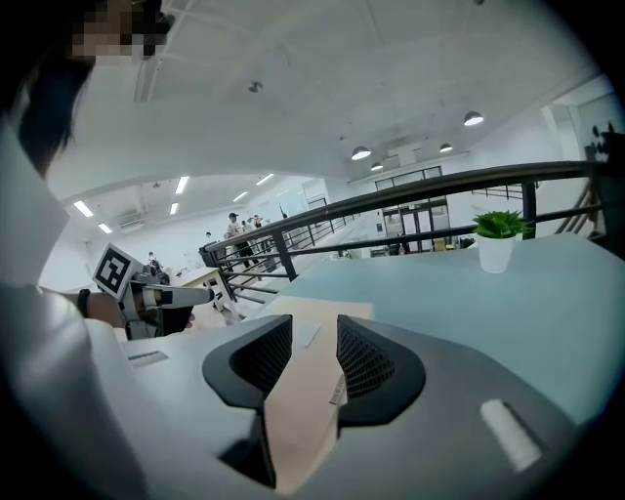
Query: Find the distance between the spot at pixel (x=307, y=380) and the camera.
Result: Roughly 14.5 centimetres from the viewpoint.
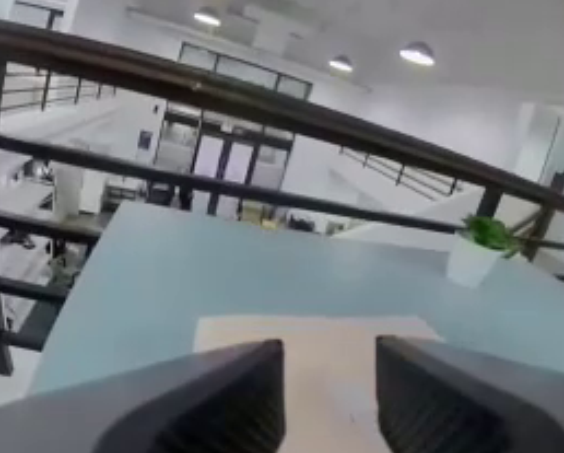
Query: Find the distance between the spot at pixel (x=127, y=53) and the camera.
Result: Roughly 55.8 centimetres from the viewpoint.
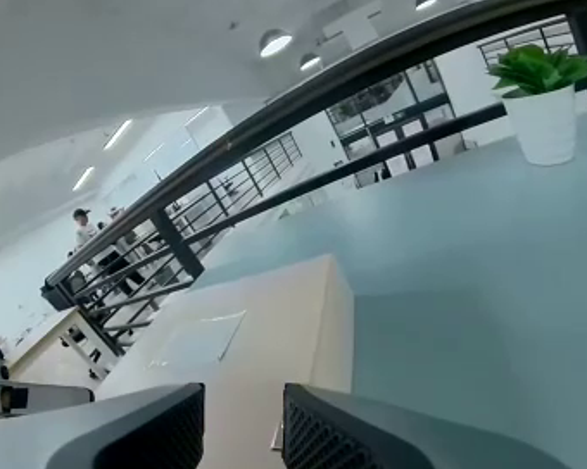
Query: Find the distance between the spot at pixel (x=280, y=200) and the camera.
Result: Roughly 77.0 centimetres from the viewpoint.
